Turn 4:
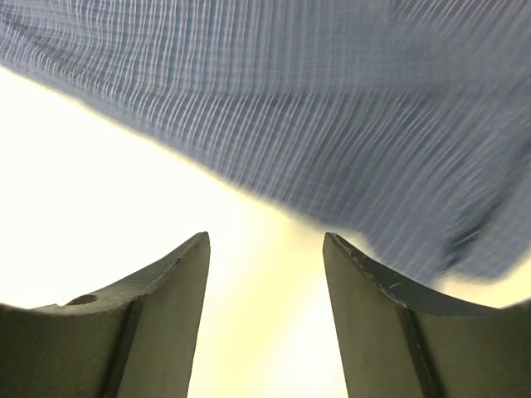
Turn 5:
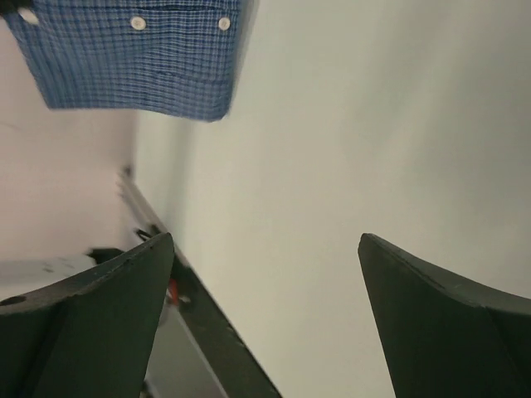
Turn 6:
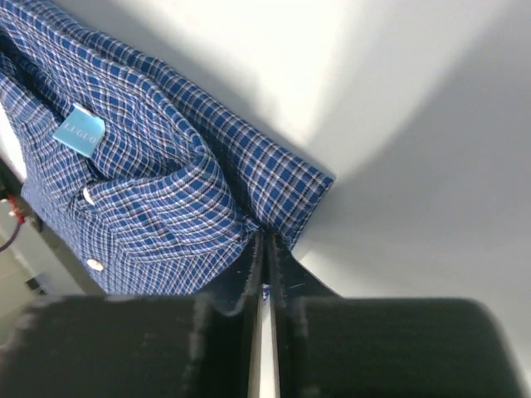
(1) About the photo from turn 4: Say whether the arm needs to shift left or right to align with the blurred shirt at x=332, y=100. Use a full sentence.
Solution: The blurred shirt at x=332, y=100 is positioned to the gripper's right.
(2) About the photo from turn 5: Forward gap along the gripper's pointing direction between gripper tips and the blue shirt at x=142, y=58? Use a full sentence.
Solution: Counting only the direction the gripper points, the blue shirt at x=142, y=58 is ahead of the jaw tips by 27.5 cm.
